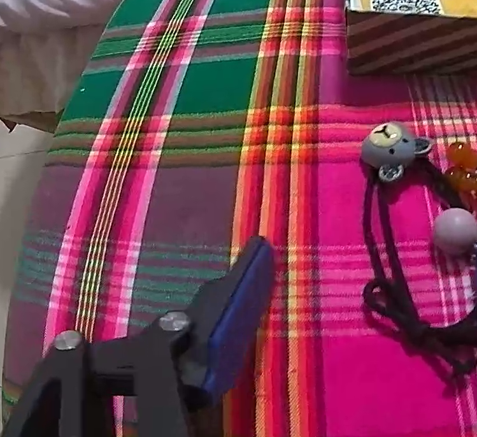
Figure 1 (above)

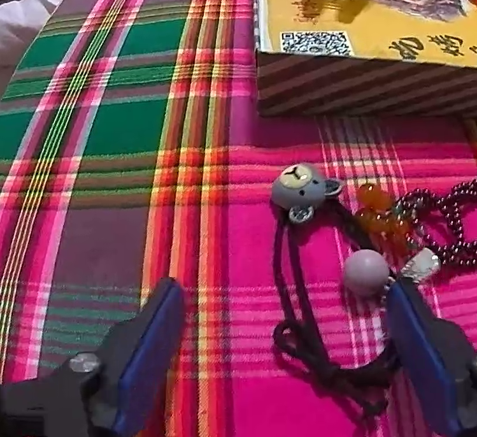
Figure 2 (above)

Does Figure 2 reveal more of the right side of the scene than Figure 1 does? yes
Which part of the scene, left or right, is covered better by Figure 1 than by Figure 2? left
